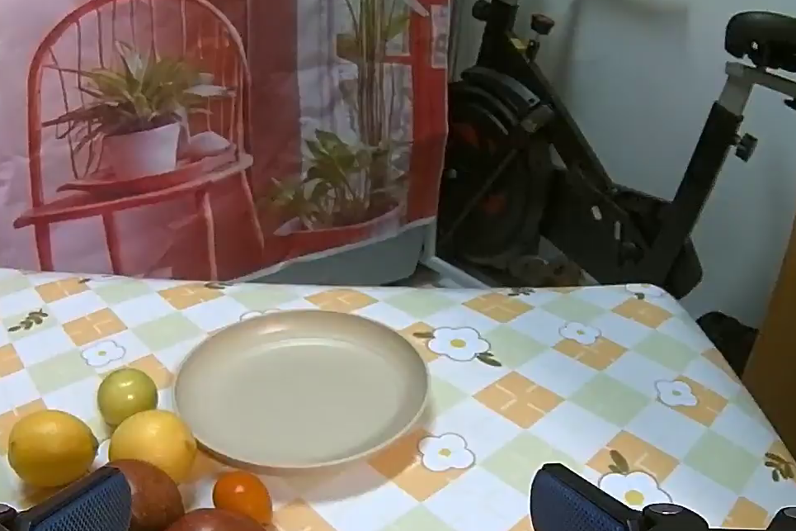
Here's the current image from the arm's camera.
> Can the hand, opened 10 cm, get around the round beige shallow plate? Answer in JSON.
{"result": false}
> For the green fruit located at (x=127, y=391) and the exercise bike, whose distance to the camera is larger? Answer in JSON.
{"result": "exercise bike"}
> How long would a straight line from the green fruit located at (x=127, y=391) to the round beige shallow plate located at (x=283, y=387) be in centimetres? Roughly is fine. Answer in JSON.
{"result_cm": 13}
